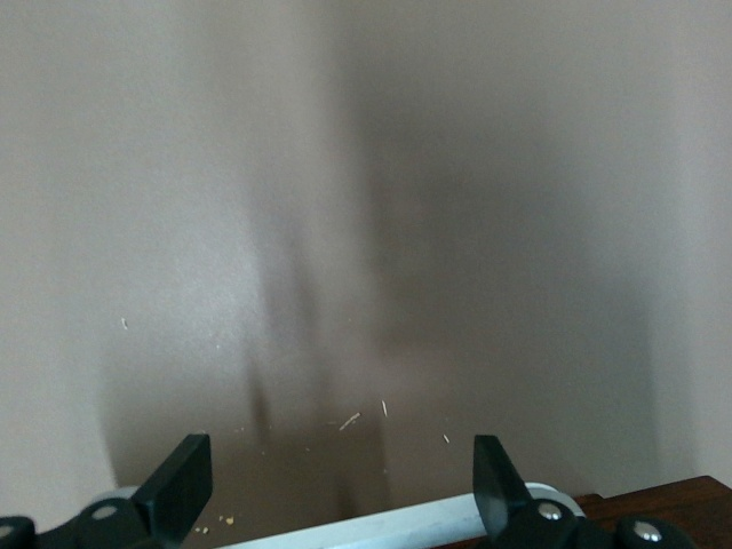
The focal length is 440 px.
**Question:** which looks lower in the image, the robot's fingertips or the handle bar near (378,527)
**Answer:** the handle bar near (378,527)

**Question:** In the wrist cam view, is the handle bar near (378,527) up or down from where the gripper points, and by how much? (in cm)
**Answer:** down: 3.0

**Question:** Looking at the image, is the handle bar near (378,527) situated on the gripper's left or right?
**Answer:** right

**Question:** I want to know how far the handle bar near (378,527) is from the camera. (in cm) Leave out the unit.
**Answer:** 16.3

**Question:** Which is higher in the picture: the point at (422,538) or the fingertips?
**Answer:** the fingertips

